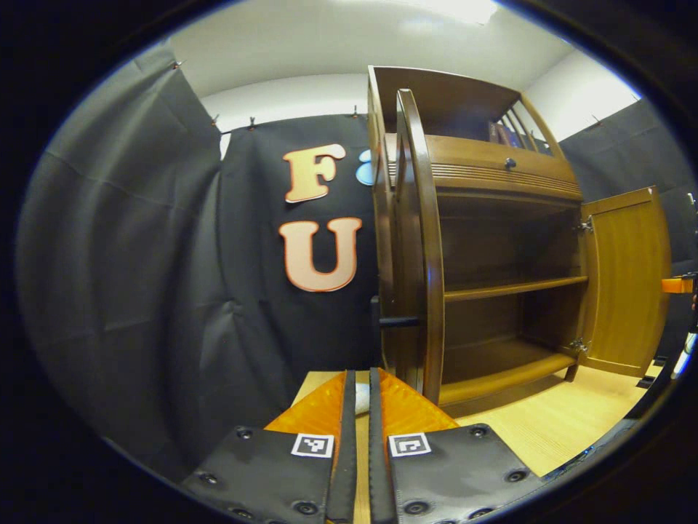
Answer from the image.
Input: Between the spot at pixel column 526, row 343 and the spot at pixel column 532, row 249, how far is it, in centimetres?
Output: Roughly 33.8 cm.
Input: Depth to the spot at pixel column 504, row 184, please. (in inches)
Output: Around 12.2 in.
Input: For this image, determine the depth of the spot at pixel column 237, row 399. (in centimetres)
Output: Somewhere near 68.8 cm.
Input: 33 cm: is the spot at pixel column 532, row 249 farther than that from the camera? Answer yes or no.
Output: yes
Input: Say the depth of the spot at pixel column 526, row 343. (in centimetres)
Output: It's roughly 51.9 cm from the lens.
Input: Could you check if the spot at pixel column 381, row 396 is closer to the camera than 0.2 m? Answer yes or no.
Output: yes
